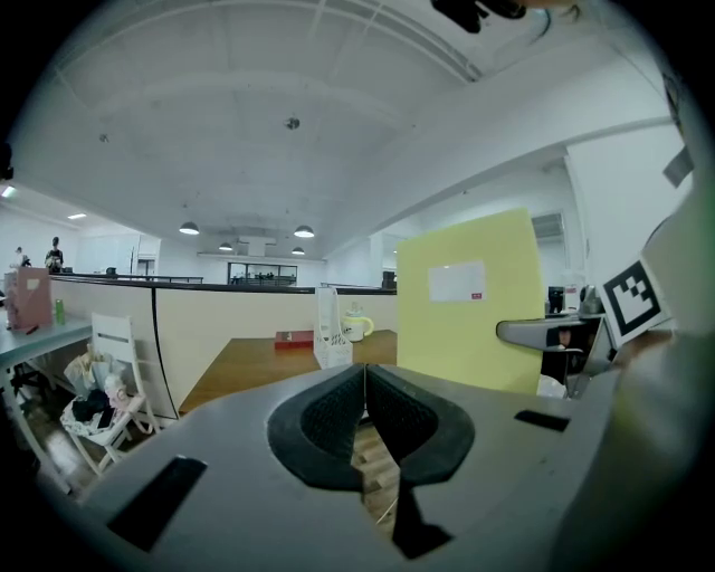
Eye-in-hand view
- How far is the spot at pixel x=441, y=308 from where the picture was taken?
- Somewhere near 8.6 inches.
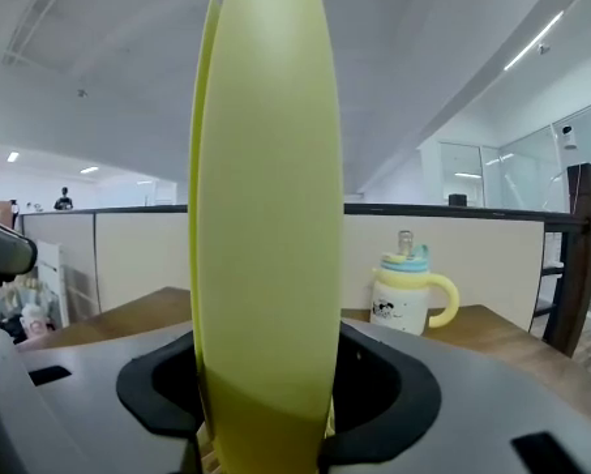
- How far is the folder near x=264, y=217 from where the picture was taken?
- Somewhere near 2.5 inches.
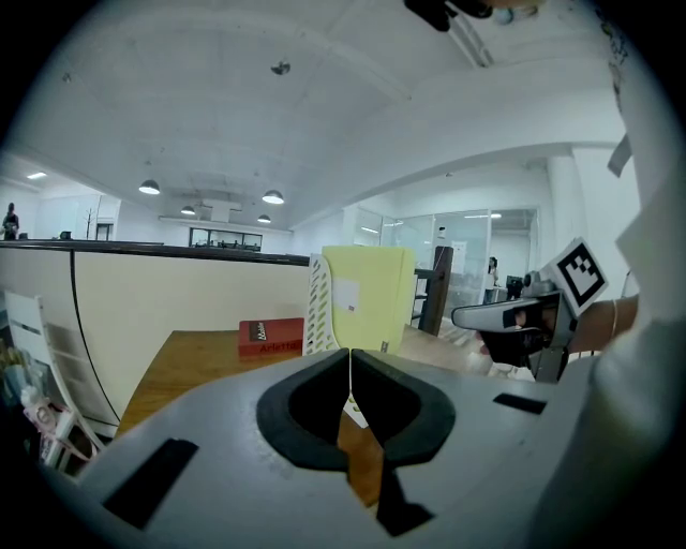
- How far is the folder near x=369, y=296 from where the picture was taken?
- Somewhere near 10.0 inches.
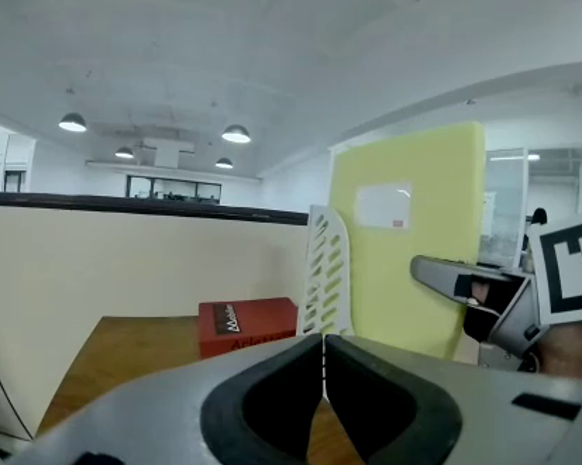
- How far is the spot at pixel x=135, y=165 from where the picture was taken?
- Somewhere near 207.5 inches.
